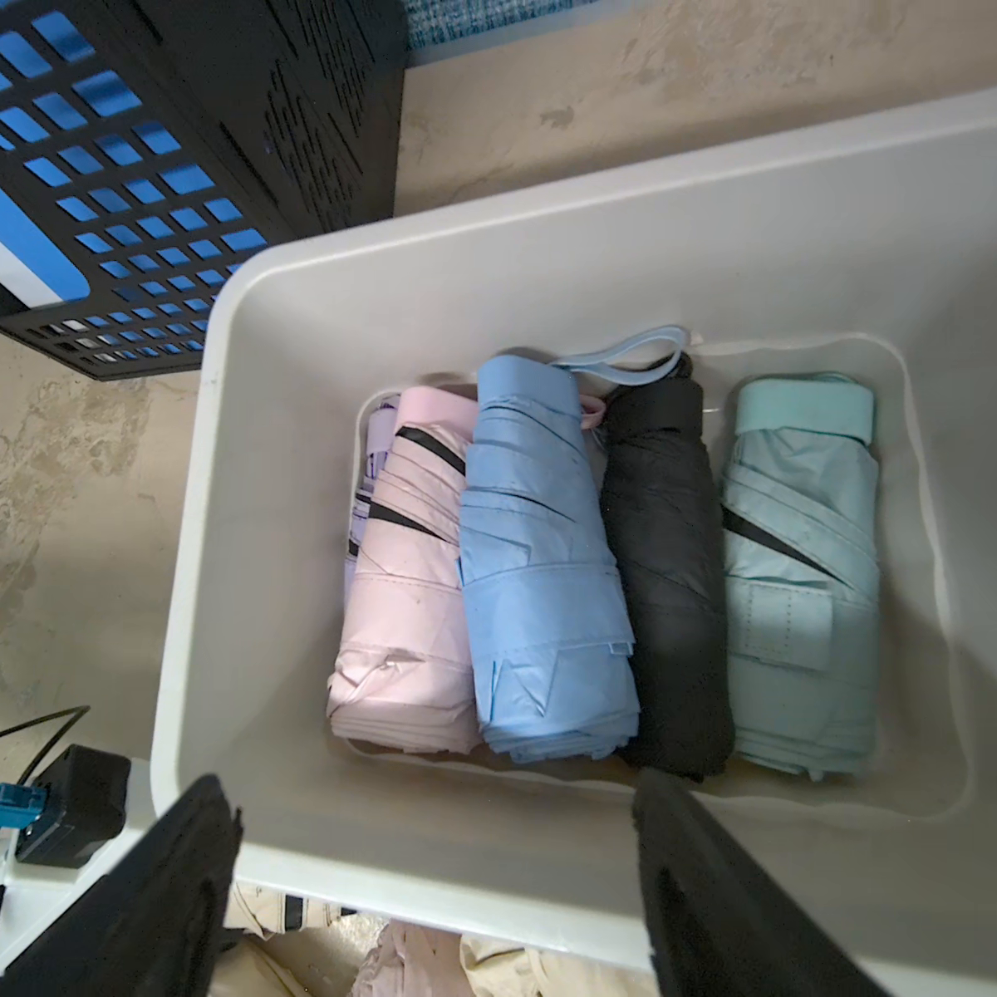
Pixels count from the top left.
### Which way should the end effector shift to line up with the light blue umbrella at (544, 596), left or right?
right

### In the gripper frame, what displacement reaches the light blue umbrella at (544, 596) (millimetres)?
right: 41, down: 40 and forward: 112

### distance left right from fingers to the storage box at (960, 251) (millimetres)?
right: 179

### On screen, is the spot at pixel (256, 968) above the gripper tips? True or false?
False.

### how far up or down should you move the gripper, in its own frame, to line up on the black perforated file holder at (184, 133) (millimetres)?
up: 108

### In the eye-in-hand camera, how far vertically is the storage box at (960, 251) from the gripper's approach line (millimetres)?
up: 72

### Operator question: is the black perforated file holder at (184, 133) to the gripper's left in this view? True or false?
True.

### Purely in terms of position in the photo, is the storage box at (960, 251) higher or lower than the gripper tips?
Higher.

